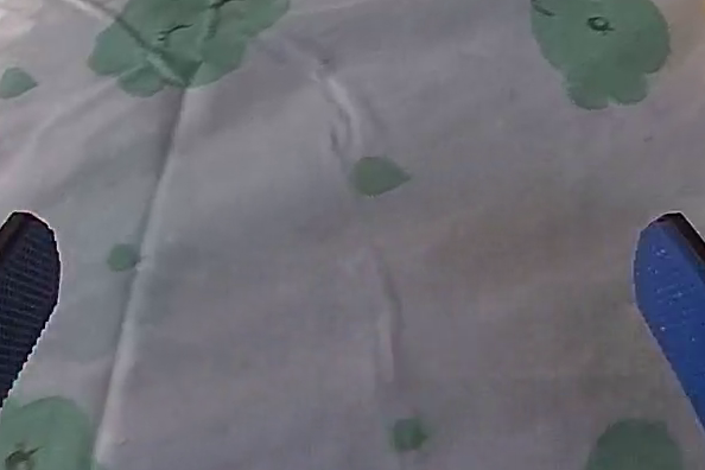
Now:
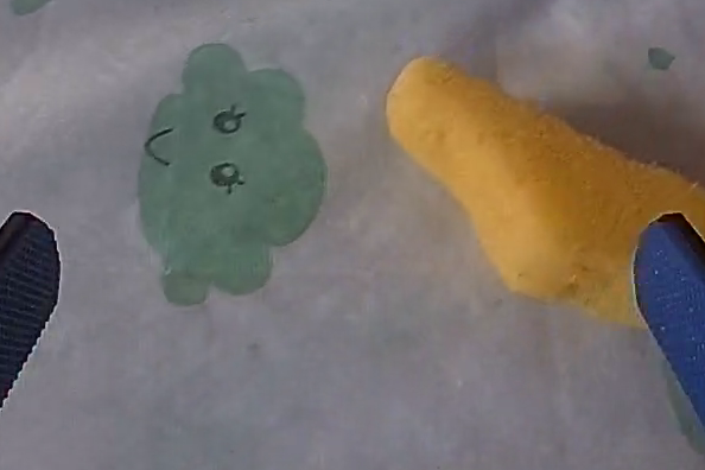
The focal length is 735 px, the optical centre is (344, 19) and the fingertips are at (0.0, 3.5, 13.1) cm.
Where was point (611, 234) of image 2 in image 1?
out of view
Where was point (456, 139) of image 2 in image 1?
out of view
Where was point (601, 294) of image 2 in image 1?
out of view
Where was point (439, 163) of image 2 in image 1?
out of view
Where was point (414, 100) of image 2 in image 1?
out of view
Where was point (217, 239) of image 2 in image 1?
[604, 65]
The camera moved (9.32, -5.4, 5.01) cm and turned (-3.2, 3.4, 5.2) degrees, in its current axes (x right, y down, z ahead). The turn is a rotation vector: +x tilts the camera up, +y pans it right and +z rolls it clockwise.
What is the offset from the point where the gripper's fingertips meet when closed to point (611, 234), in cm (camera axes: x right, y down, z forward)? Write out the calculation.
In image 1: out of view, so can't triangulate
Estimated depth ≈ 12.8 cm
Right of the camera ≈ 5.0 cm
Down from the camera ≈ 4.1 cm
From the fingertips = (right, down, depth) - fingertips = (5.0, 4.1, 12.8) - (0.0, 3.5, 13.1) = (5.0, 0.6, -0.3) cm
Between the fingers? no
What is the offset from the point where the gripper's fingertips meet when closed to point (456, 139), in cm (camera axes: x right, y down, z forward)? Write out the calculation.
In image 1: out of view, so can't triangulate
Estimated depth ≈ 14.9 cm
Right of the camera = (x - centre x) · depth / focal length = (456 - 344) · 14.9 / 735 = 2.3 cm
Down from the camera = (y - centre y) · depth / focal length = (139 - 19) · 14.9 / 735 = 2.4 cm
From the fingertips = (right, down, depth) - fingertips = (2.3, 2.4, 14.9) - (0.0, 3.5, 13.1) = (2.3, -1.1, 1.8) cm
Between the fingers? no
